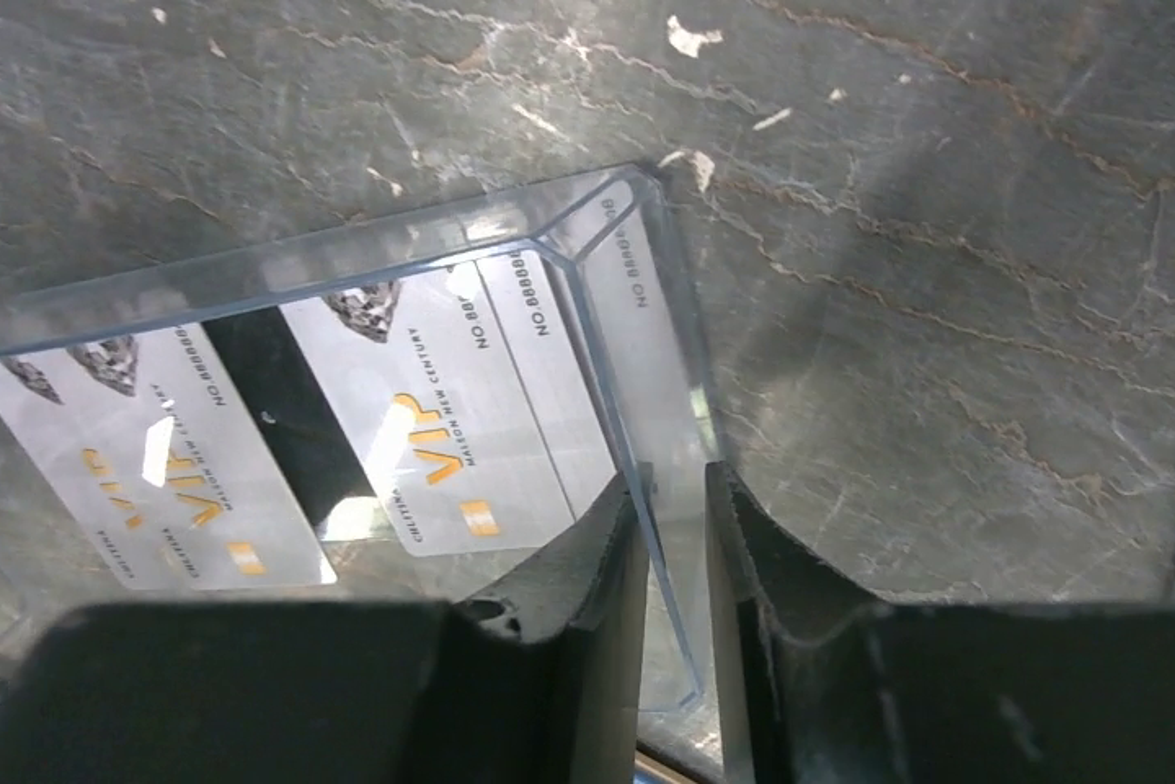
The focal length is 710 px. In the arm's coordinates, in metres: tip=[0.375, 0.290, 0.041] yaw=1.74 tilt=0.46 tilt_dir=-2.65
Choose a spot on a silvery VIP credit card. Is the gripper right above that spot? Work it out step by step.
Silvery VIP credit card: at (123, 412)
Spot straight below the gripper: (698, 412)
Error right in the picture ≈ -0.147 m
Error up in the picture ≈ -0.001 m
Picture right, in the arm's axes = (cos(yaw), sin(yaw)) = (cos(1.74), sin(1.74)) = (-0.168, 0.986)
Picture up, in the arm's axes = (-sin(yaw), cos(yaw)) = (-0.986, -0.168)
Move = error right × picture right + error up × picture up = -0.147 × (-0.168, 0.986) + (-0.001) × (-0.986, -0.168) = (0.026, -0.145) m
Target = tip + move = (0.375, 0.290) + (0.026, -0.145) = (0.401, 0.145) m
Distance to move = √(0.026² + (-0.145)²) = 0.147 m
Lined up (within 0.02 m)? 0.147 ≥ 0.02, so no
